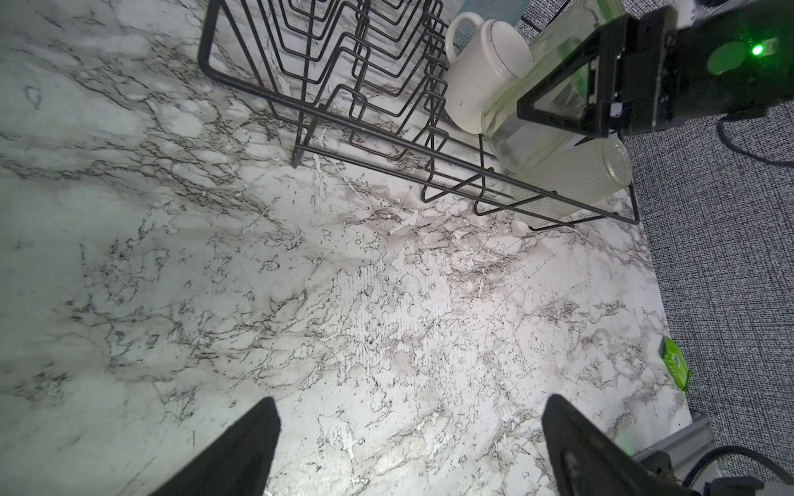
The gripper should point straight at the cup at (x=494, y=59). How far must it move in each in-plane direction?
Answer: The horizontal and vertical correction to target the cup at (x=494, y=59) is 87 mm right and 124 mm up.
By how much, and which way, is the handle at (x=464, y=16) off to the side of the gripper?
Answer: The left-right offset of the handle at (x=464, y=16) with respect to the end effector is 64 mm right.
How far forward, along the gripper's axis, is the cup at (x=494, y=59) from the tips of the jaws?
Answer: Along the gripper's pointing direction, the cup at (x=494, y=59) lies ahead of the fingertips by 259 mm.
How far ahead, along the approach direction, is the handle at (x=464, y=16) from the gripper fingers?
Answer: Counting only the direction the gripper points, the handle at (x=464, y=16) is ahead of the jaw tips by 312 mm.
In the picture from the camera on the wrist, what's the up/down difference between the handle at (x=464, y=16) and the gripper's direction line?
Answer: The up/down move of the end effector in its own frame that lines it up with the handle at (x=464, y=16) is 167 mm up.
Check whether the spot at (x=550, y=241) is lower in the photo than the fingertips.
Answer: No.
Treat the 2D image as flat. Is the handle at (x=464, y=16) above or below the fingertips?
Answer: The handle at (x=464, y=16) appears above the fingertips in the 2D image.
